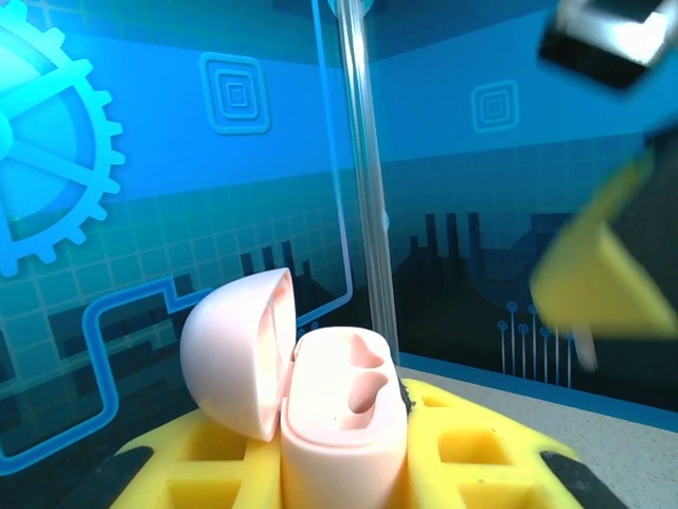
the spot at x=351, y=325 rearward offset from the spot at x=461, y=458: 79 cm
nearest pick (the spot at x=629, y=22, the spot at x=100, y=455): The spot at x=629, y=22
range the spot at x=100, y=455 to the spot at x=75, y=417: 6 cm
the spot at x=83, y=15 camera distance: 47 cm
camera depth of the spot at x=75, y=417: 47 cm
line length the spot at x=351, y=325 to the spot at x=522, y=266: 35 cm
